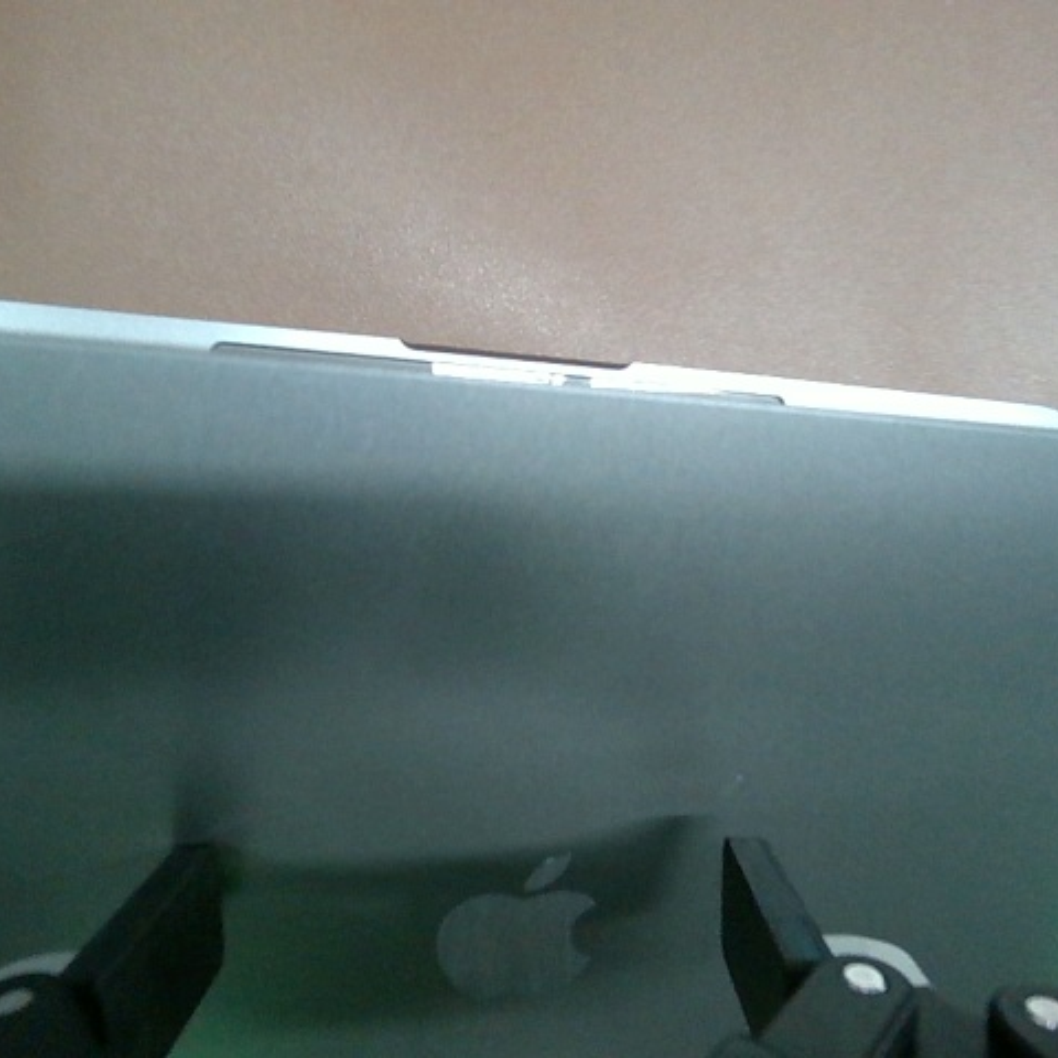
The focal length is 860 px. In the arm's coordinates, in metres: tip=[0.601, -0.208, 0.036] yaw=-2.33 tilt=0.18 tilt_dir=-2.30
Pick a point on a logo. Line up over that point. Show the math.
Logo: at (470, 946)
Going straight down, the gripper lands at: (475, 861)
Offset right in the picture ≈ -0.002 m
Offset up in the picture ≈ -0.012 m
Picture right, in the arm's axes = (cos(yaw), sin(yaw)) = (cos(-2.33), sin(-2.33)) = (-0.688, -0.725)
Picture up, in the arm's axes = (-sin(yaw), cos(yaw)) = (0.725, -0.688)
Move = offset right · picture right + offset up · picture up = -0.002 · (-0.688, -0.725) + (-0.012) · (0.725, -0.688) = (-0.007, 0.010) m
New position = tip + move = (0.601, -0.208) + (-0.007, 0.010) = (0.594, -0.198) m
Distance to move = √((-0.007)² + 0.010²) = 0.012 m
Already lined up (within 0.02 m)? 0.012 < 0.02, so yes
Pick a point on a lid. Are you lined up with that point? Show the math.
Lid: at (525, 618)
Going straight down, the gripper lands at: (475, 861)
Offset right in the picture ≈ 0.006 m
Offset up in the picture ≈ 0.052 m
Picture right, in the arm's axes = (cos(yaw), sin(yaw)) = (cos(-2.33), sin(-2.33)) = (-0.688, -0.725)
Picture up, in the arm's axes = (-sin(yaw), cos(yaw)) = (0.725, -0.688)
Move = offset right · picture right + offset up · picture up = 0.006 · (-0.688, -0.725) + 0.052 · (0.725, -0.688) = (0.034, -0.040) m
New position = tip + move = (0.601, -0.208) + (0.034, -0.040) = (0.635, -0.248) m
Distance to move = √(0.034² + (-0.040)²) = 0.052 m
Lined up (within 0.02 m)? 0.052 ≥ 0.02, so no
